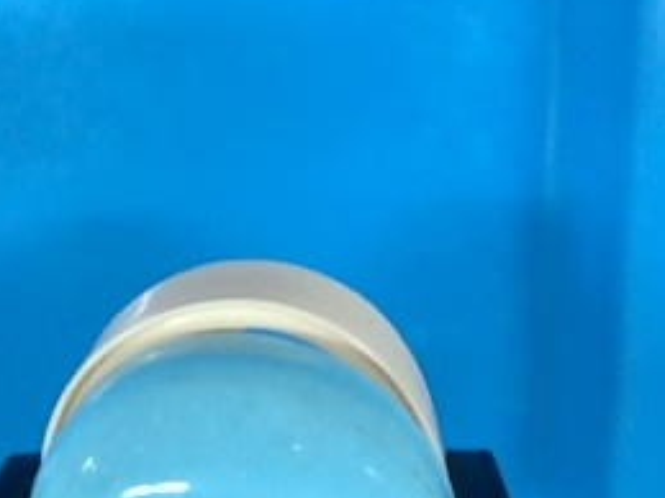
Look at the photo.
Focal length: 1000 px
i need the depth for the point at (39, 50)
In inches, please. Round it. 8 inches
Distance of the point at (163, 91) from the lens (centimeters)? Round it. 21 centimeters
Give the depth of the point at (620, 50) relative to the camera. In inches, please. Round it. 7 inches
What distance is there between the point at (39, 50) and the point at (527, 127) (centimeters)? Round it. 11 centimeters
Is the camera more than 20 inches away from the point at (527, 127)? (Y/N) N
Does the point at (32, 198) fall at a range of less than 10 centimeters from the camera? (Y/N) N
